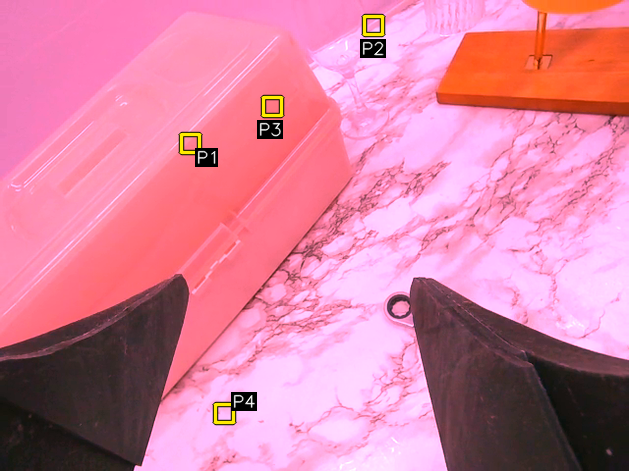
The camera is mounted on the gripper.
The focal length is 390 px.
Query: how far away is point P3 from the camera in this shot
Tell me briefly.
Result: Point P3 sits about 35.7 cm away.
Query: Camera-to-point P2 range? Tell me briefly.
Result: Looks like 66.1 cm.
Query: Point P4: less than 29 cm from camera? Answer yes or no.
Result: No
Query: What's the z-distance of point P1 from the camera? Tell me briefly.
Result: The depth is 32.1 cm.
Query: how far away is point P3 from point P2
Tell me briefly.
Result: roughly 41.6 cm
